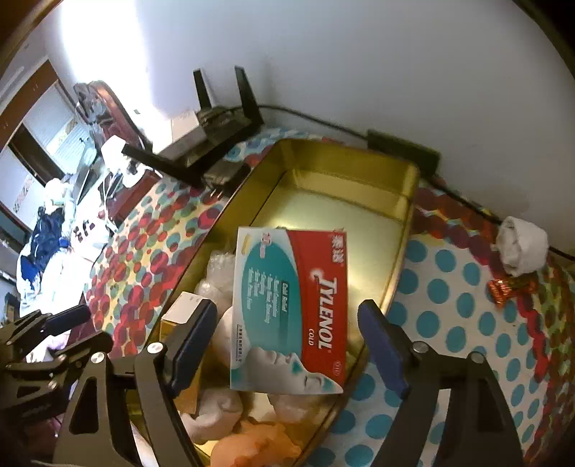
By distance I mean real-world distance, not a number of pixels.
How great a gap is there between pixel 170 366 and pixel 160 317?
111 mm

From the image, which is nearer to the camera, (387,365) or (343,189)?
(387,365)

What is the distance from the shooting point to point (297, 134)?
299 millimetres

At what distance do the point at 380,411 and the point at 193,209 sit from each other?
31.2 centimetres

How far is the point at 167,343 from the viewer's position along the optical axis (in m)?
0.07

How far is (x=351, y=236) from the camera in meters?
0.20

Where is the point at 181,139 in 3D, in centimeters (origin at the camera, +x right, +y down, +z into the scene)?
(-15.4, -15.1, 27.1)

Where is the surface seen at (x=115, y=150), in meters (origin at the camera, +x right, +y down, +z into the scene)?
(-0.679, -0.366, 0.618)

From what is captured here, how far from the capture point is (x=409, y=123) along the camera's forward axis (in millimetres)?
199

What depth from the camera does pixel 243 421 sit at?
138 mm

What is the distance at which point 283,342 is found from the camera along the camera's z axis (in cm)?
11.6

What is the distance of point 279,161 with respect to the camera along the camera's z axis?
9.39 inches

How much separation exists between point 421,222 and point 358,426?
0.20 meters

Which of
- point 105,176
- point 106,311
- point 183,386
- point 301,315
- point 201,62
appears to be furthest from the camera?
point 105,176

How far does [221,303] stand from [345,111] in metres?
0.27

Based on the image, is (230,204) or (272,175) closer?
(230,204)

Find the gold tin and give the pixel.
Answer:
[399,250]

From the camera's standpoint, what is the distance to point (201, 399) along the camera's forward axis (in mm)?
124
